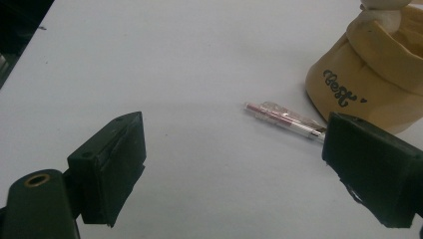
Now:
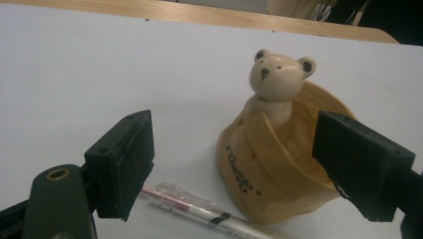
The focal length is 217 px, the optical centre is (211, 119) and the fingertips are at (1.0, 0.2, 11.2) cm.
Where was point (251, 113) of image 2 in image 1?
[359, 27]
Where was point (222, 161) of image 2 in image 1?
[316, 89]
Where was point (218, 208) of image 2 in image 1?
[317, 124]
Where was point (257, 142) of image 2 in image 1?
[367, 52]
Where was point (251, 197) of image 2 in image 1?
[354, 108]
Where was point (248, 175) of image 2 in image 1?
[352, 87]
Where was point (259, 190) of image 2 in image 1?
[364, 97]
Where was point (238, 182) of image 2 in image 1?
[338, 98]
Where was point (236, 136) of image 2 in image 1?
[338, 56]
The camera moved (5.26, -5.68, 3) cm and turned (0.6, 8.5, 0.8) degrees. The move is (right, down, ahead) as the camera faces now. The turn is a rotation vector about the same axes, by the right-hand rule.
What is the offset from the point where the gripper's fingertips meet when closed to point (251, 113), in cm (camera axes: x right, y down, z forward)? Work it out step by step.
Same point in image 1: (359, 27)
Lens distortion: small
With the camera's turn undone = (359, 27) rotated by (-0.6, -8.5, -0.8) degrees = (314, 35)
Disparity in y = 35 − 113 = -78 px
Pixels from centre = 35 − 119 = -84 px
Depth = (focal length × move down − pixels from centre × move ahead) / disparity = (217 × (-5.68) − (-84) × 3) / (-78) = (-1232.56 − (-252)) / (-78) = -980.56 / (-78) = 12.6 cm
Right of the camera = (x − centre x) × depth / focal length = (251 − 211) × 12.6 / 217 = 2.3 cm
Down from the camera = (y − centre y) × depth / focal length = (113 − 119) × 12.6 / 217 = -0.3 cm
From the fingertips = (right, down, depth) − fingertips = (2.3, -0.3, 12.6) − (1.0, 0.2, 11.2) = (1.3, -0.5, 1.4) cm
If I closed now, would that point be between the fingertips? maybe
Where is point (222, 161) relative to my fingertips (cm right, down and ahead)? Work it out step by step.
Same point in image 1: (316, 89)
Lens distortion: small
With the camera's turn undone = (316, 89) rotated by (-0.6, -8.5, -0.8) degrees = (278, 92)
Disparity in y = 92 − 161 = -69 px
Pixels from centre = 92 − 119 = -27 px
Depth = (focal length × move down − pixels from centre × move ahead) / disparity = (217 × (-5.68) − (-27) × 3) / (-69) = (-1232.56 − (-81)) / (-69) = -1151.56 / (-69) = 16.7 cm
Right of the camera = (x − centre x) × depth / focal length = (222 − 211) × 16.7 / 217 = 0.8 cm
Down from the camera = (y − centre y) × depth / focal length = (161 − 119) × 16.7 / 217 = 3.2 cm
From the fingertips = (right, down, depth) − fingertips = (0.8, 3.2, 16.7) − (1.0, 0.2, 11.2) = (-0.2, 3.0, 5.5) cm
If I closed now, would that point be between the fingertips? no
